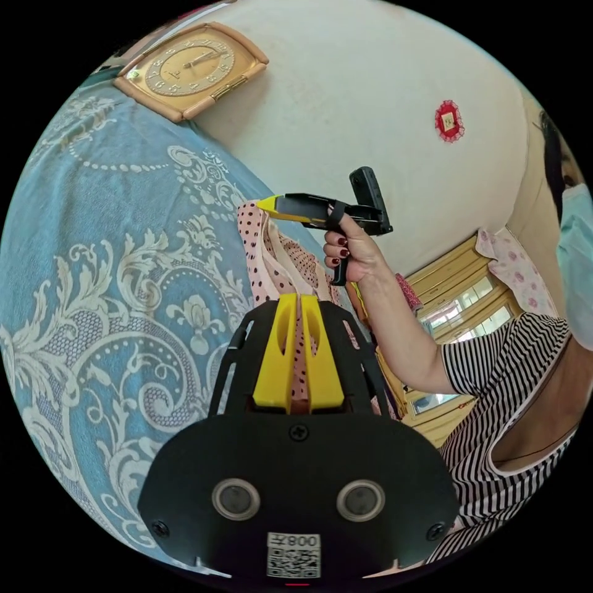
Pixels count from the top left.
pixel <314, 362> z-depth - 0.077 meters.
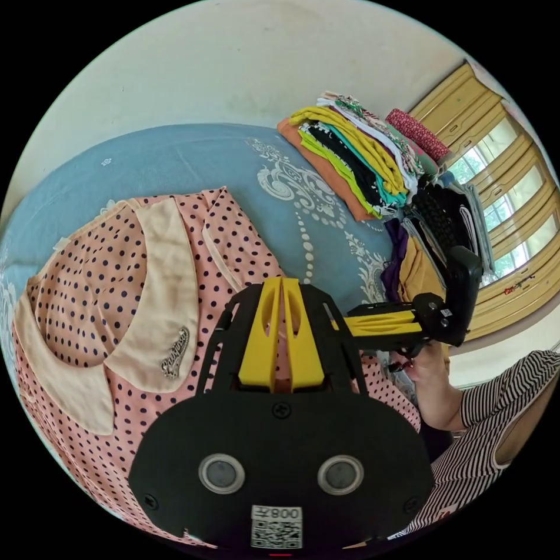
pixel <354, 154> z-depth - 0.370 meters.
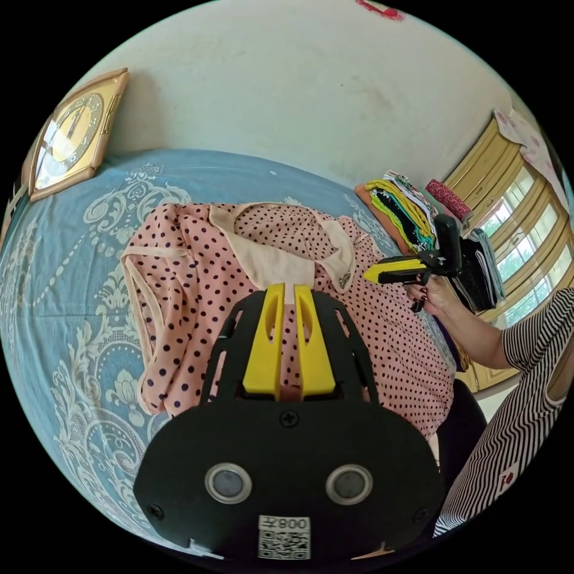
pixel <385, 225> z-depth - 0.726 meters.
